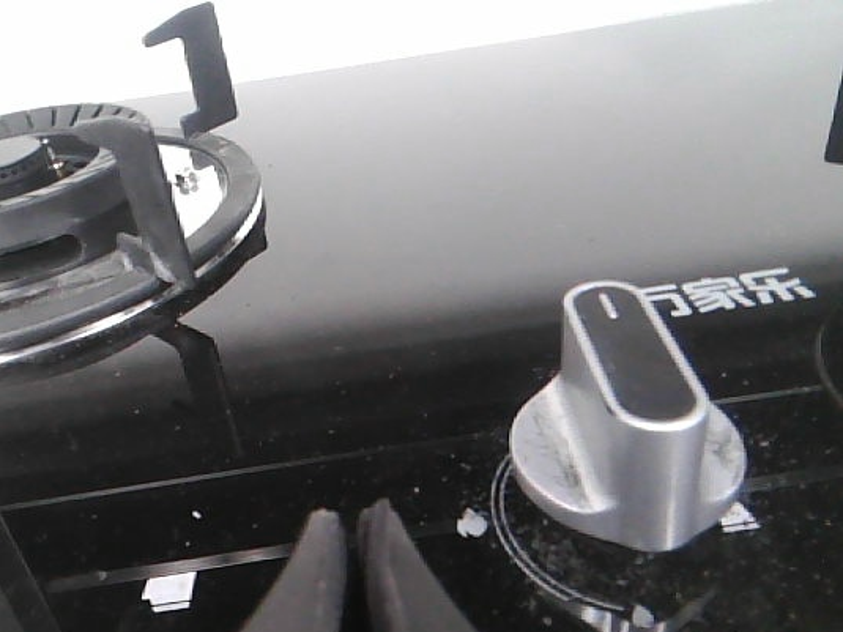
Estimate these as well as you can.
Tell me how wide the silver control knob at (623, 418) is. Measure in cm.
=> 3.7 cm
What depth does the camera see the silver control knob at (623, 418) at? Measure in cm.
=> 12.8 cm
